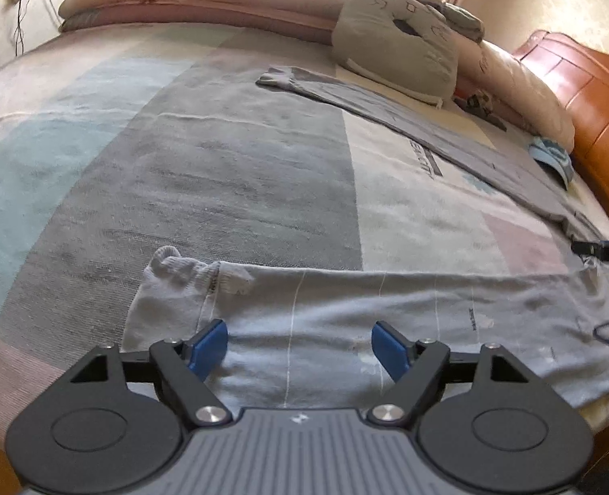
Operator: how far away is the surface at column 106, row 294 from the surface at column 492, row 189
a) 462 mm
b) 266 mm
c) 154 mm
Robot: a)
Operator: Could you work out the distance between the surface at column 372, row 251 and the surface at column 314, row 375?
a) 393 mm
b) 764 mm
c) 104 mm
d) 202 mm
Robot: c)
Operator: Kindly provide the distance between the surface at column 282, row 97 and the surface at column 86, row 180.
a) 122 mm
b) 263 mm
Robot: b)
Operator: does the camera sit more than 140 mm from the surface at column 86, row 180
a) No
b) Yes
Robot: b)
Operator: Give the depth of the surface at column 492, row 189 relative to the camera.
a) 222 mm
b) 617 mm
c) 1029 mm
d) 370 mm
Robot: d)
Operator: camera distance: the surface at column 372, row 251 less than the surface at column 382, row 49?
a) No
b) Yes
Robot: b)
Operator: Give me the depth of the surface at column 106, row 294.
a) 147 mm
b) 276 mm
Robot: a)
